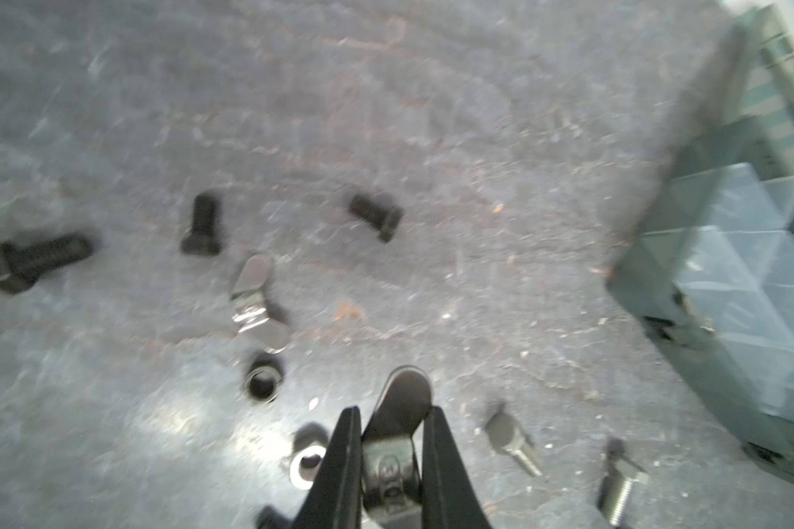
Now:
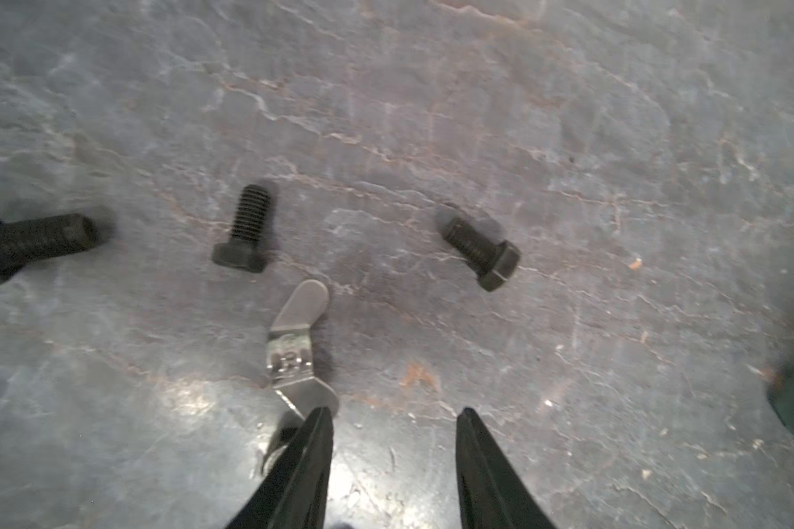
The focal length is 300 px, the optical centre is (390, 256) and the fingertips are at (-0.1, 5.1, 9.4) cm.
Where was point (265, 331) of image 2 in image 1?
[229, 295]
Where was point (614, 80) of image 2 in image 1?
[464, 77]
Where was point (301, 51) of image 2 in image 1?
[223, 91]
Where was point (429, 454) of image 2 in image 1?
[364, 364]
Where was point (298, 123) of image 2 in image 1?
[229, 144]
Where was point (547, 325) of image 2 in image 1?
[438, 261]
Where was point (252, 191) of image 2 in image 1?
[202, 198]
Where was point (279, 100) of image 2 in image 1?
[211, 129]
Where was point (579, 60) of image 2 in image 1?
[435, 67]
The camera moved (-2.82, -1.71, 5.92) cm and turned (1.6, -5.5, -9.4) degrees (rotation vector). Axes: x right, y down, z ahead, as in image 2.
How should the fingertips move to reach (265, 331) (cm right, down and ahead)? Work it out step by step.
In image 1: (229, 295)
Lens distortion: small
Without the rotation = (229, 295) rotated by (-1.6, 5.5, 9.4) degrees = (259, 278)
Disparity in y = 278 - 331 = -53 px
Pixels from centre = 278 - 256 = 22 px
Depth = (focal length × move down - pixels from centre × move ahead) / disparity = (300 × (-1.71) - 22 × 5.92) / (-53) = (-513 - 130.24) / (-53) = -643.24 / (-53) = 12.1 cm
Right of the camera ≈ -5.1 cm
Down from the camera ≈ 2.8 cm
From the fingertips = (right, down, depth) - fingertips = (-5.1, 2.8, 12.1) - (-0.1, 5.1, 9.4) = (-5.0, -2.3, 2.7) cm
Is that point where the fingertips would close? no
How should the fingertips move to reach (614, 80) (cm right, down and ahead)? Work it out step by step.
In image 1: (464, 77)
Lens distortion: small
Without the rotation = (464, 77) rotated by (-1.6, 5.5, 9.4) degrees = (522, 99)
Disparity in x = 522 - 614 = -92 px
Pixels from centre = 522 - 390 = 132 px
Depth = (focal length × move right - pixels from centre × move ahead) / disparity = (300 × (-2.82) - 132 × 5.92) / (-92) = (-846 - 781.44) / (-92) = -1627.44 / (-92) = 17.7 cm
Right of the camera ≈ 13.2 cm
Down from the camera ≈ -9.8 cm
From the fingertips = (right, down, depth) - fingertips = (13.2, -9.8, 17.7) - (-0.1, 5.1, 9.4) = (13.3, -14.9, 8.3) cm
Is that point where the fingertips would close? no
